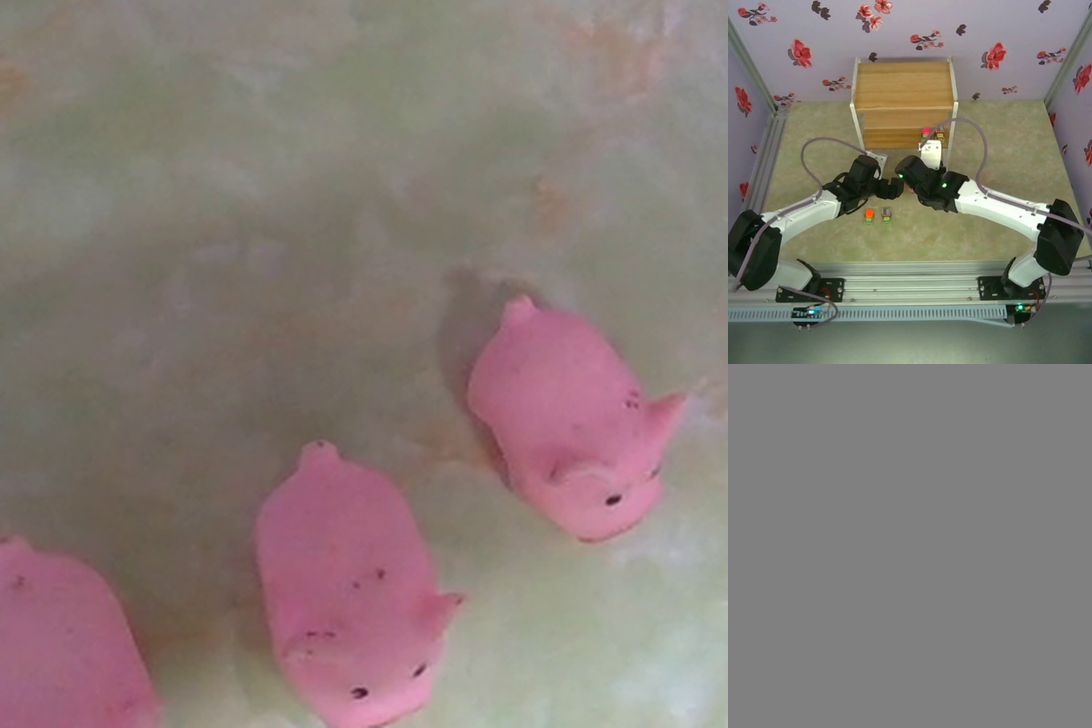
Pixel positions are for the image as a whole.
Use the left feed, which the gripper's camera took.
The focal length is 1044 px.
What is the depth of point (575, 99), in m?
0.253
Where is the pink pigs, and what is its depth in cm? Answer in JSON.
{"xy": [350, 602], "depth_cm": 17.6}
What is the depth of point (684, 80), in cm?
26.4
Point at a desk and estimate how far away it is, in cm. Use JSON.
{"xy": [75, 85], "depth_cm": 22.4}
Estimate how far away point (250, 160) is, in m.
0.227
